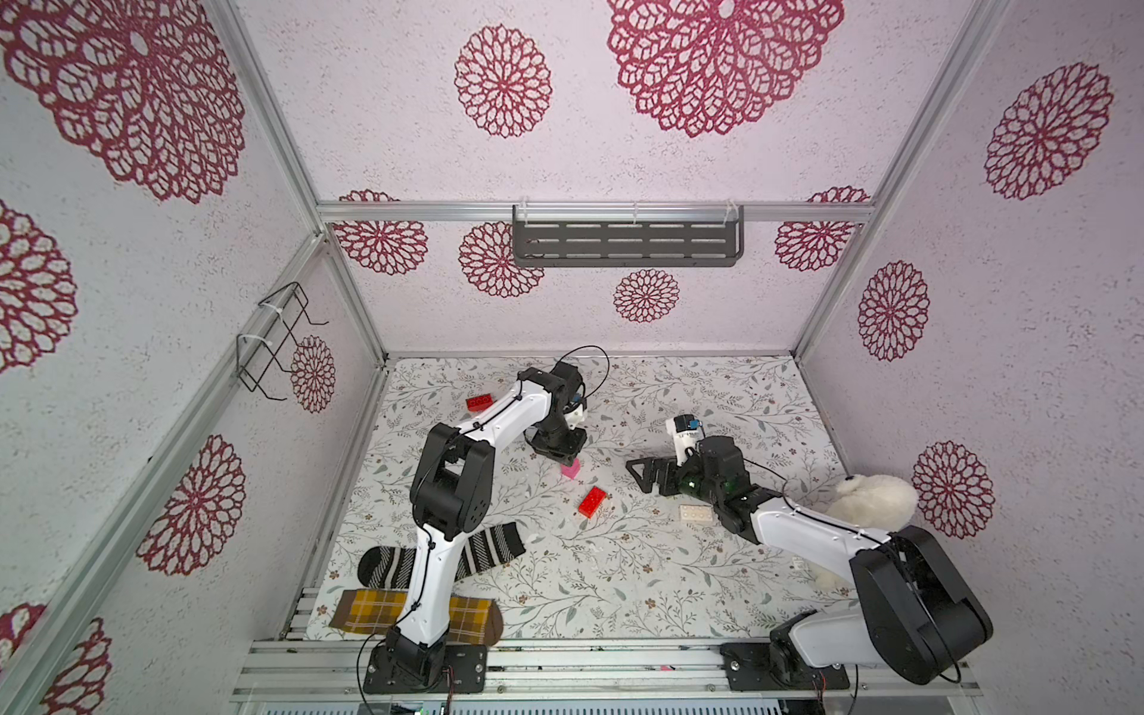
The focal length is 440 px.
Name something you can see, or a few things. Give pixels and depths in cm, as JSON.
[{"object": "red flat lego brick", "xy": [596, 497], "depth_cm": 94.6}, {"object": "yellow brown plaid sock", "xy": [475, 621], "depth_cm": 80.4}, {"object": "cream lego plate", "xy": [686, 512], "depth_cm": 92.4}]
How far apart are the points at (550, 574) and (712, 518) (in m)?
0.350
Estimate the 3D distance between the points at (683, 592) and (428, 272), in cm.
90.8
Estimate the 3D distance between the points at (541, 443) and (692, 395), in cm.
48.7
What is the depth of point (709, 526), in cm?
92.0
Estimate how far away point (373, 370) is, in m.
1.276
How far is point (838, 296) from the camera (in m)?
1.102
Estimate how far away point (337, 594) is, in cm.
83.8
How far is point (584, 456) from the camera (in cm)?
103.2
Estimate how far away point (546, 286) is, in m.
1.124
